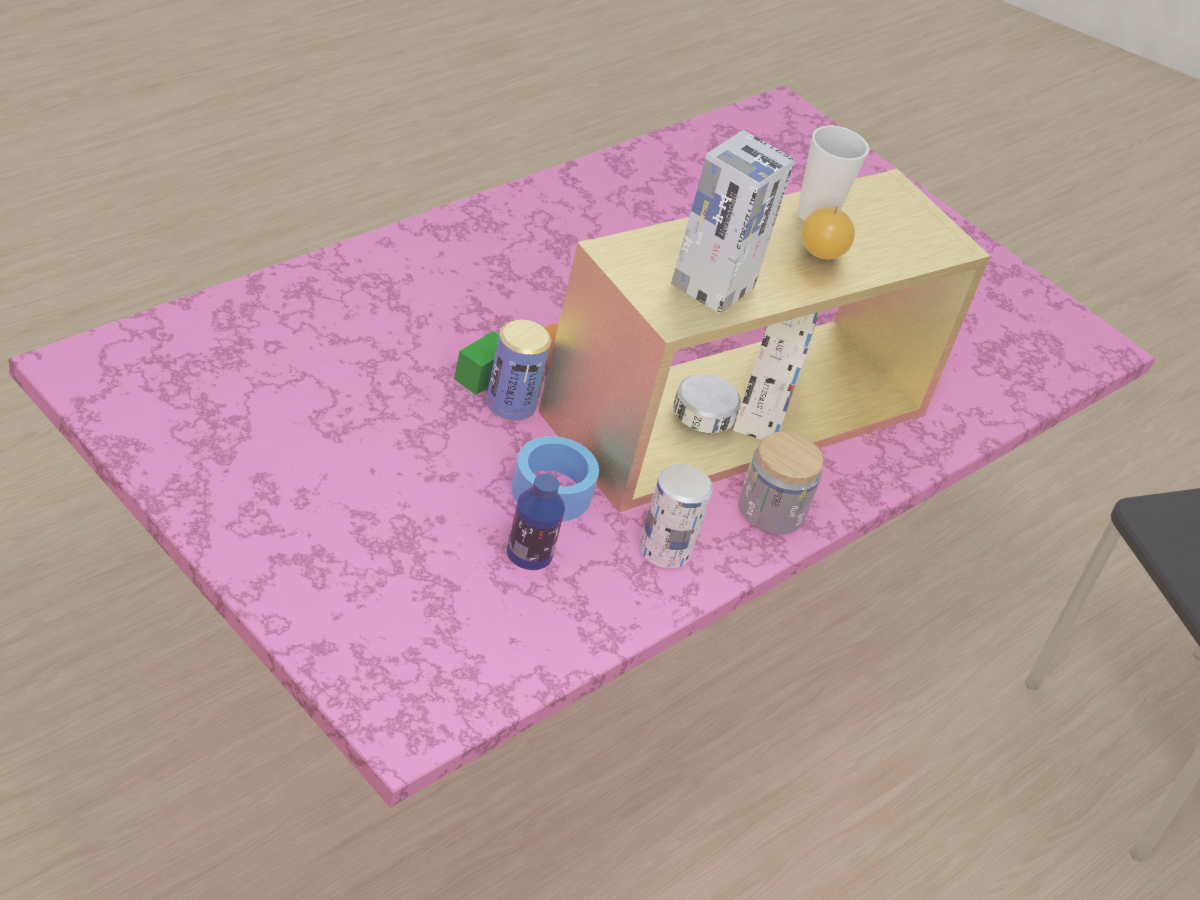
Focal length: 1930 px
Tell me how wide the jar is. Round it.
0.1 m.

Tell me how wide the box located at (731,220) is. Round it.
0.1 m.

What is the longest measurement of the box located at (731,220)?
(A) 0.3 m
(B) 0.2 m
B

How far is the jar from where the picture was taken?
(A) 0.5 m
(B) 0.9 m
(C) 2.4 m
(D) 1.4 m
C

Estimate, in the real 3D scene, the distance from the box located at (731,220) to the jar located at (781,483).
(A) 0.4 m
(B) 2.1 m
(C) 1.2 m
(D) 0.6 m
A

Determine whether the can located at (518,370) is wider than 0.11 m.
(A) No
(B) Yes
A

